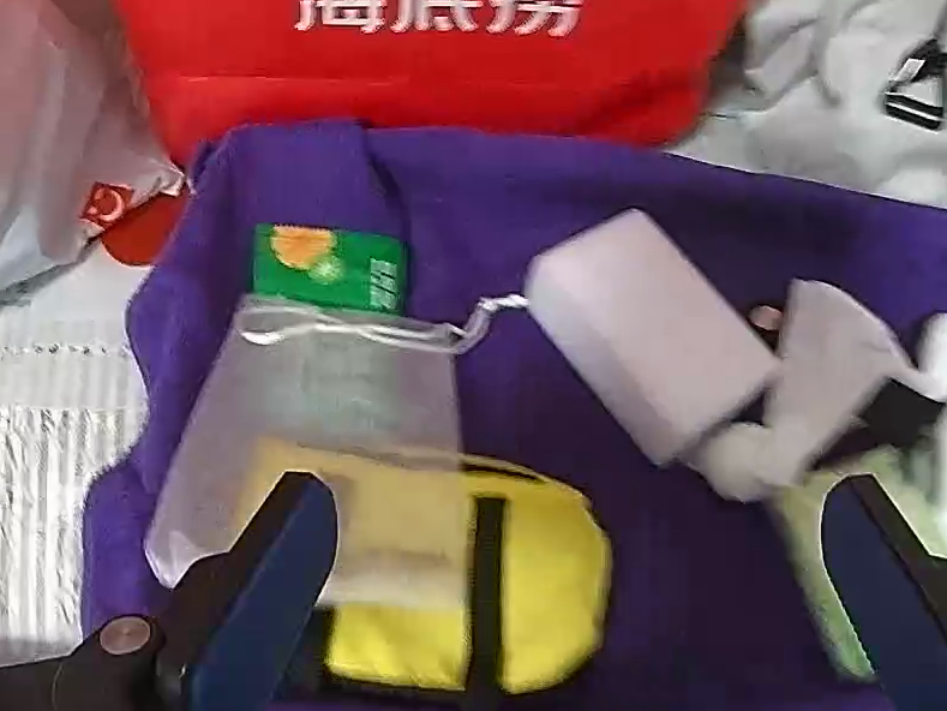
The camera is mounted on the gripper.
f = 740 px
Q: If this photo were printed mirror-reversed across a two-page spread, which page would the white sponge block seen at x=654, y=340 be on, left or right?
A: Left
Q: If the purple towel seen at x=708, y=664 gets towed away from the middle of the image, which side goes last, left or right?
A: Left
